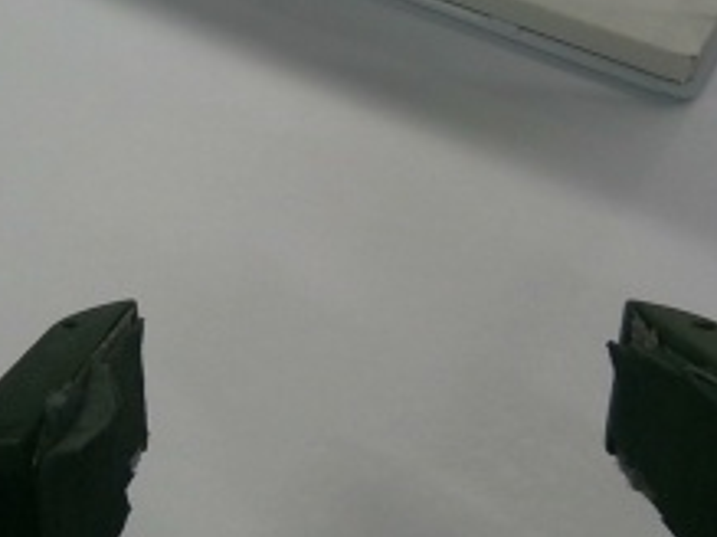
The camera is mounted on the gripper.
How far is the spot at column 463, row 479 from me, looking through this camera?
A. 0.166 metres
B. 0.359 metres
A.
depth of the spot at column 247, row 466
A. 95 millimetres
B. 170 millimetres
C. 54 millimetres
B.
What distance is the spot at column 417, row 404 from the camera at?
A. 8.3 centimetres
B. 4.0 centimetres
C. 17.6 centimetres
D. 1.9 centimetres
C.
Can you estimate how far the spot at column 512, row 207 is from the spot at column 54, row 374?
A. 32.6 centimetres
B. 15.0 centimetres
B.
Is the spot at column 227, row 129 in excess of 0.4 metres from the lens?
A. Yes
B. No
B.
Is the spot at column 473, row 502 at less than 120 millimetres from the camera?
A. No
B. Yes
A.
